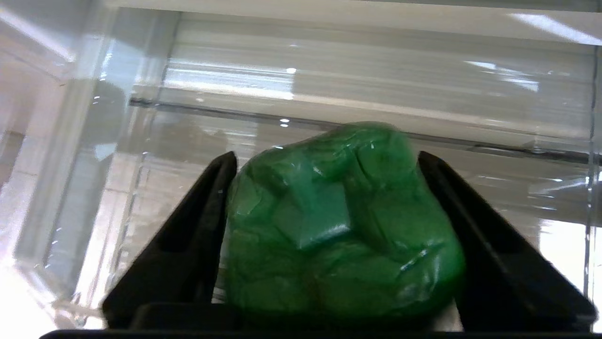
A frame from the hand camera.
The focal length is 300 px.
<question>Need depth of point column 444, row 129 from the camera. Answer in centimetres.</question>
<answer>Depth: 25.6cm.</answer>
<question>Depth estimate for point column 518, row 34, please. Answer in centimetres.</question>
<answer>It's about 20.4cm away.</answer>
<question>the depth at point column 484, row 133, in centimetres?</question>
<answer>I'd say 24.1cm.</answer>
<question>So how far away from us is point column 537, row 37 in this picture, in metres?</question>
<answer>It's roughly 0.202m from the lens.</answer>
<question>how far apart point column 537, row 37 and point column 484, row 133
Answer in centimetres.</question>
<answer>About 7.1cm, straight-line.</answer>
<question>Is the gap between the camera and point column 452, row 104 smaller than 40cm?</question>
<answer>Yes</answer>
